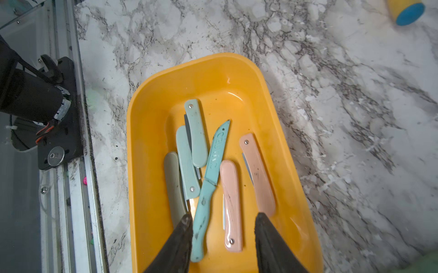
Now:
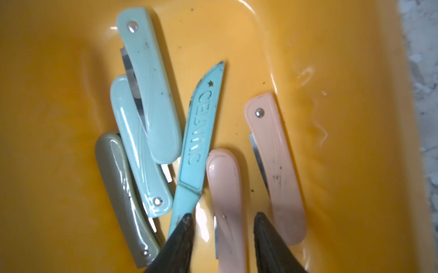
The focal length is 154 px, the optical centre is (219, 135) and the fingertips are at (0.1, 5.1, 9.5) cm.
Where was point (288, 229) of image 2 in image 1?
[264, 203]
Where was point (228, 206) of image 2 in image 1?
[231, 190]
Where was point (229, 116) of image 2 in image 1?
[232, 144]
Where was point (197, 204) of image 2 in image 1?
[214, 191]
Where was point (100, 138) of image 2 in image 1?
[167, 154]
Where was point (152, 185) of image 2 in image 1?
[190, 180]
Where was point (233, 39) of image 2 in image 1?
[234, 110]
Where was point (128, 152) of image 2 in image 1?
[180, 162]
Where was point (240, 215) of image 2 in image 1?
[237, 196]
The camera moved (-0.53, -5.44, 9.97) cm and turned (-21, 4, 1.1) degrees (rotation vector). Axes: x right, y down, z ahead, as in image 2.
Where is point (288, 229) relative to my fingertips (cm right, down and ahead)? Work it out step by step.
Match in image 1: (264, 203)
Lens distortion: small
Corrected for the turn = (264, 203) rotated by (21, -4, -1.1) degrees = (250, 141)
Parallax in y = 141 - 229 = -88 px
Pixels from centre = 141 - 135 = 6 px
Depth = (focal length · move down - pixels from centre · move ahead) / parallax = (154 · (-5.44) - 6 · 9.97) / (-88) = (-837.76 - 59.82) / (-88) = -897.58 / (-88) = 10.2 cm
Right of the camera ≈ 4.5 cm
Down from the camera ≈ 5.8 cm
Offset = (right, down, depth) - fingertips = (4.5, 5.8, 10.2) - (0.1, 5.1, 9.5) = (4.4, 0.7, 0.7) cm
Between the fingers? maybe
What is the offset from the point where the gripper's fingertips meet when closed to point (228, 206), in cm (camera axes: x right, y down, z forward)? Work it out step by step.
Match in image 1: (231, 190)
Lens distortion: small
Corrected for the turn = (231, 190) rotated by (21, -4, -1.1) degrees = (220, 131)
Parallax in y = 131 - 206 = -75 px
Pixels from centre = 131 - 135 = -4 px
Depth = (focal length · move down - pixels from centre · move ahead) / parallax = (154 · (-5.44) - (-4) · 9.97) / (-75) = (-837.76 - (-39.88)) / (-75) = -797.88 / (-75) = 10.6 cm
Right of the camera ≈ 0.6 cm
Down from the camera ≈ 4.6 cm
Offset = (right, down, depth) - fingertips = (0.6, 4.6, 10.6) - (0.1, 5.1, 9.5) = (0.5, -0.5, 1.1) cm
Between the fingers? maybe
